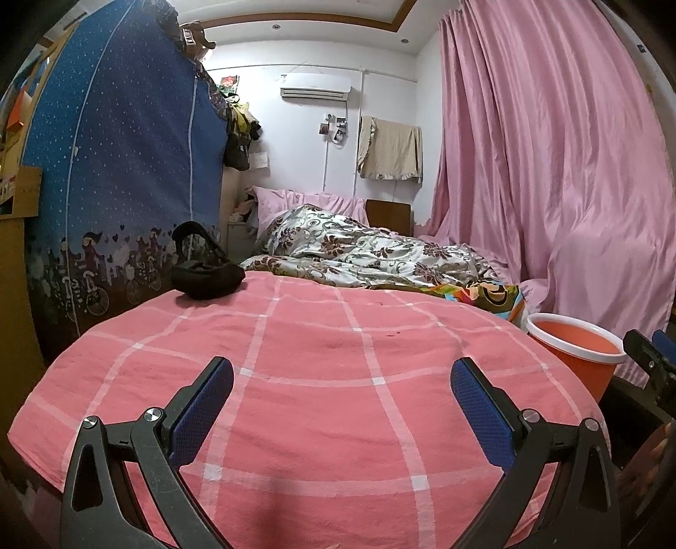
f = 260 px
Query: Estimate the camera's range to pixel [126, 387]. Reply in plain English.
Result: I'd estimate 0.13 m.
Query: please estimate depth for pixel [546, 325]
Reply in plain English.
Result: Its depth is about 0.49 m.
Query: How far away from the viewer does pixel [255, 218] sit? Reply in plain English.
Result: Around 2.24 m.
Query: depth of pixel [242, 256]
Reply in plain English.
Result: I'd estimate 2.20 m.
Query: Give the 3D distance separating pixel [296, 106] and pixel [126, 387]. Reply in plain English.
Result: 3.19 m or so.
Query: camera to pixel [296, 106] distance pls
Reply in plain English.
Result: Looks like 2.46 m.
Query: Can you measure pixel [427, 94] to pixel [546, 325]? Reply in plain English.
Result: Approximately 2.99 m.
